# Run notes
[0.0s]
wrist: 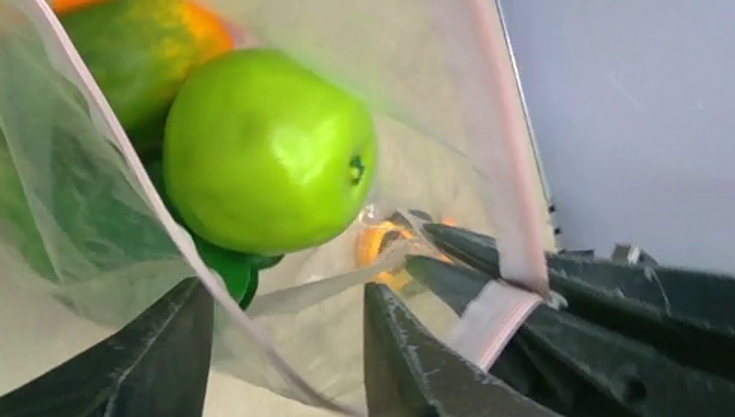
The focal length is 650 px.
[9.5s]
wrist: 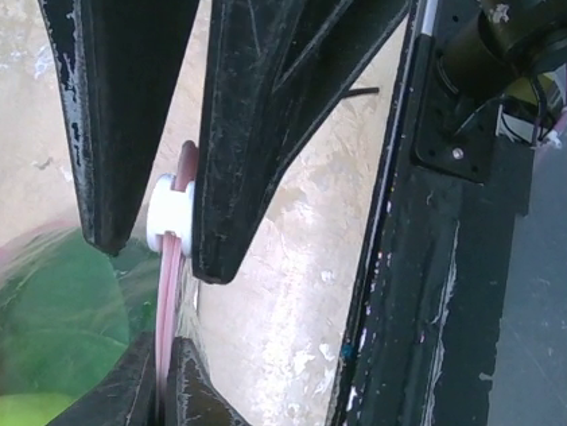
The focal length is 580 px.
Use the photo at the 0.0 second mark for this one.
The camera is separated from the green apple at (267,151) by 8.0 inches.
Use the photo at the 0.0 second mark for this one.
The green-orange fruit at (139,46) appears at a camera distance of 8.3 inches.
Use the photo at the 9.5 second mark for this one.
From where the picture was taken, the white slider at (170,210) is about 4.4 inches away.
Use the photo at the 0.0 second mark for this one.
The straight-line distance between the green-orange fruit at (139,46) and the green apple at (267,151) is 2.3 inches.
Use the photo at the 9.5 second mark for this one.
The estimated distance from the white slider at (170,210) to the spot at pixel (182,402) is 1.5 inches.
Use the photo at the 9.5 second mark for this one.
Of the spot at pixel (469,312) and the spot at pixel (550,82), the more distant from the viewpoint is the spot at pixel (550,82).
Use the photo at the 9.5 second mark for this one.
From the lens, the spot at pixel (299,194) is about 18.8 inches away.
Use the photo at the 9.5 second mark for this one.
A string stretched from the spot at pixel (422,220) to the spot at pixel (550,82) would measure 7.2 inches.
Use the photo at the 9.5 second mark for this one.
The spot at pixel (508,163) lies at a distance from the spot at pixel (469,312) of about 5.6 inches.
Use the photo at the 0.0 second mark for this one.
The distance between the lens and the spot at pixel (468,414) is 3.1 inches.
